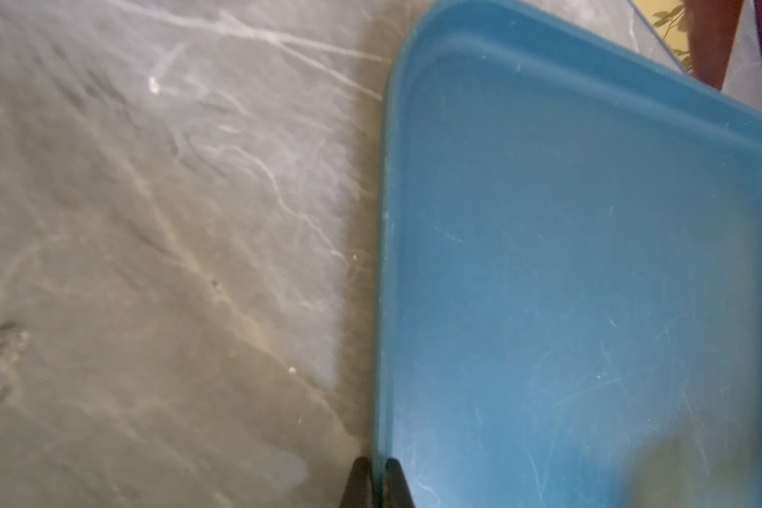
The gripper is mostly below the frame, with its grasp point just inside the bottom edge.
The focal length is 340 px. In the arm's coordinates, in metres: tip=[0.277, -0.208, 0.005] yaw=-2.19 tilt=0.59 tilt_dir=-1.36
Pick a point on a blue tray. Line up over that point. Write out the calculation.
Blue tray: pixel (599, 206)
Going straight down, the gripper lands at: (369, 474)
Gap right in the picture ≈ 0.097 m
Gap up in the picture ≈ 0.076 m
Picture right, in the arm's axes = (cos(yaw), sin(yaw)) = (cos(-2.19), sin(-2.19)) = (-0.580, -0.814)
Picture up, in the arm's axes = (-sin(yaw), cos(yaw)) = (0.814, -0.580)
Move = gap right × picture right + gap up × picture up = 0.097 × (-0.580, -0.814) + 0.076 × (0.814, -0.580) = (0.006, -0.123) m
New position = tip + move = (0.277, -0.208) + (0.006, -0.123) = (0.283, -0.331) m
Length of the move = √(0.006² + (-0.123)²) = 0.123 m
Lined up before the move (within 0.02 m)? 0.123 ≥ 0.02, so no
